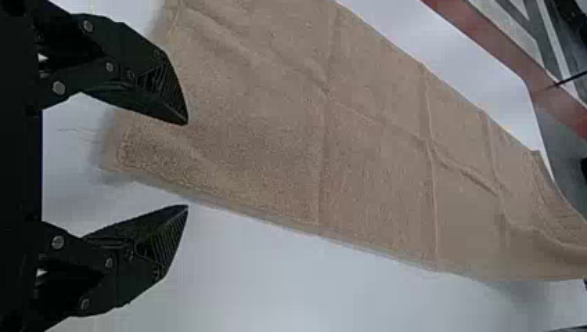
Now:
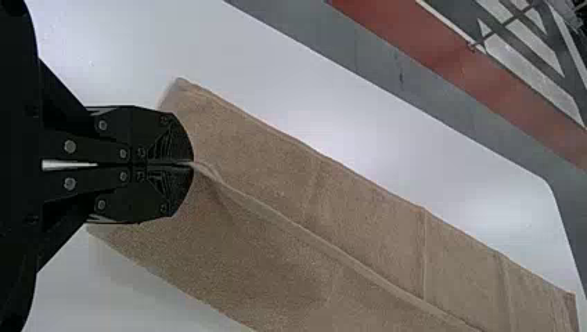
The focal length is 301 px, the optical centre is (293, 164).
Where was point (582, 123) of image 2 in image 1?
[542, 65]
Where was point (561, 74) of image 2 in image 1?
[526, 17]
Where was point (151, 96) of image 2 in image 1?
out of view
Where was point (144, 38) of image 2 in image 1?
out of view
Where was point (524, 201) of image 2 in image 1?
[504, 91]
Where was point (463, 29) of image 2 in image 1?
out of view
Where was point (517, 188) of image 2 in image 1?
[499, 80]
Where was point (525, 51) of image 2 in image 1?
out of view
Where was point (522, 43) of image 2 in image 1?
out of view
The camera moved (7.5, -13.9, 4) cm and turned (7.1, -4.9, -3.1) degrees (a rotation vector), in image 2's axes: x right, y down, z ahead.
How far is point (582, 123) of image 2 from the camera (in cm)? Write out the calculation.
Same point in image 1: (542, 65)
Lens distortion: small
With the camera's turn undone = (542, 65) rotated by (-7.1, 4.9, 3.1) degrees = (584, 114)
Parallax in y = 114 − 123 = -9 px, too small to triangulate
Depth by eye ≈ 407.5 cm
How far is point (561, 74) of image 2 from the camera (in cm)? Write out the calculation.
Same point in image 1: (526, 17)
Lens distortion: small
With the camera's turn undone = (526, 17) rotated by (-7.1, 4.9, 3.1) degrees = (564, 65)
Parallax in y = 65 − 74 = -9 px, too small to triangulate
Depth by eye ≈ 451.8 cm
